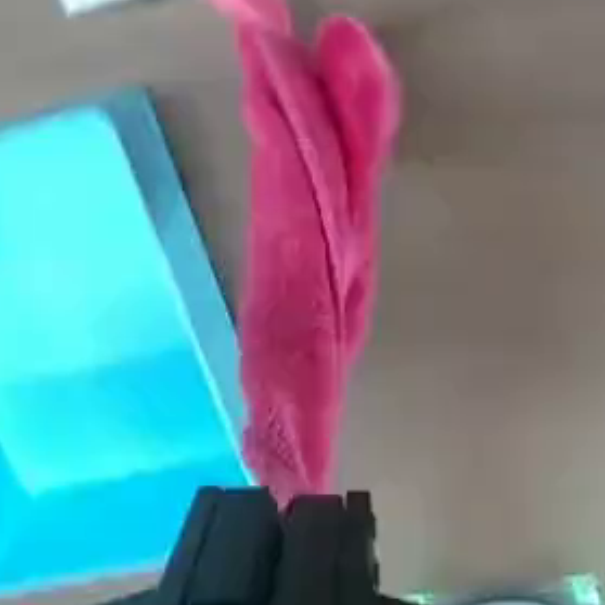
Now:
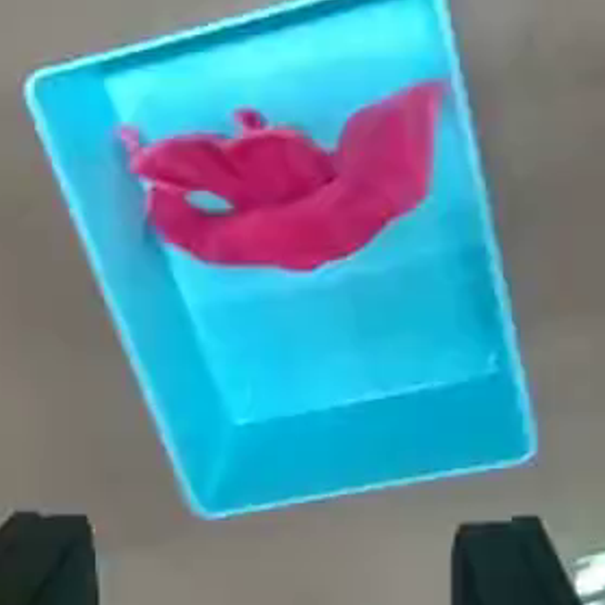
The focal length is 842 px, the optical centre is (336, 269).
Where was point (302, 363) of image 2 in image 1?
[82, 437]
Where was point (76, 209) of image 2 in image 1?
out of view
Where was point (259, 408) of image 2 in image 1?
[48, 478]
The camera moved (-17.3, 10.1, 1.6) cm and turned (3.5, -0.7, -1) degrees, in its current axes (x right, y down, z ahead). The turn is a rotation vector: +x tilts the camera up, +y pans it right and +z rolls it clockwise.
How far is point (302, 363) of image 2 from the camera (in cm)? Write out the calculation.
In image 1: (82, 437)
Lens distortion: small
With the camera's turn undone = (82, 437) rotated by (-3.5, 0.7, 1) degrees = (86, 486)
Shift in x = 86 - 302 = -216 px
Pixels from centre = 86 - 336 = -250 px
Depth = (focal length * move right - pixels from centre * move ahead) / shift = (842 * (-17.3) - (-250) * 1.6) / (-216) = (-14566.6 - (-400)) / (-216) = -14166.6 / (-216) = 65.6 cm
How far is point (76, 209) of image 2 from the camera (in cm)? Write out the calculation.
In image 1: out of view, so can't triangulate
Depth by eye ~ 50.9 cm
